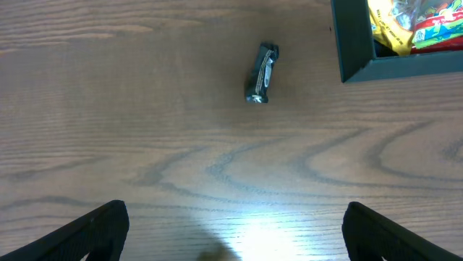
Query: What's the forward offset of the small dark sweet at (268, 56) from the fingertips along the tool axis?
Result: Looks like 0.247 m.
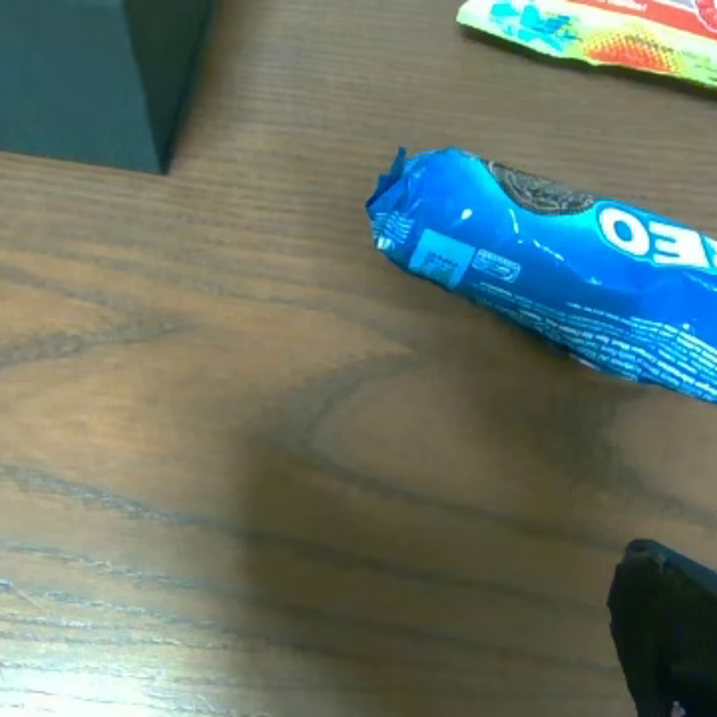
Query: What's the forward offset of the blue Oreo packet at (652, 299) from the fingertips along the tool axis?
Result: Looks like 0.110 m.
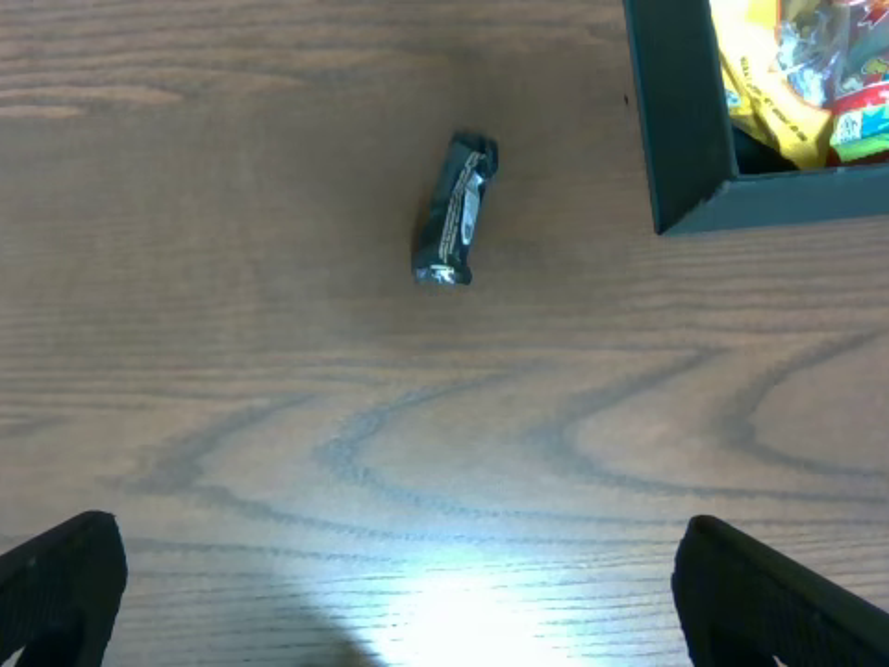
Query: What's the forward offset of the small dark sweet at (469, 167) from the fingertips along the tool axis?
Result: Looks like 0.248 m.
